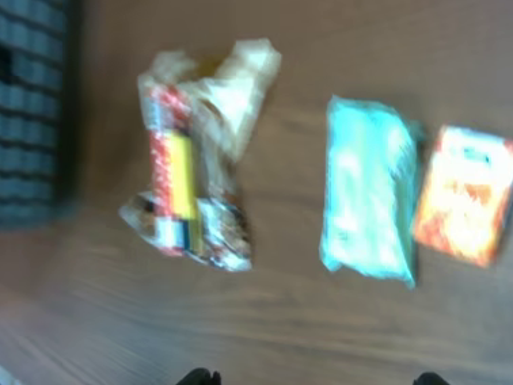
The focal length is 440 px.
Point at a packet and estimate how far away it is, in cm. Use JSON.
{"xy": [478, 160], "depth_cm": 27.5}
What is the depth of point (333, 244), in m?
0.346
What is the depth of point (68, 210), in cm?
62.7
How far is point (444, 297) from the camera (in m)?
0.313
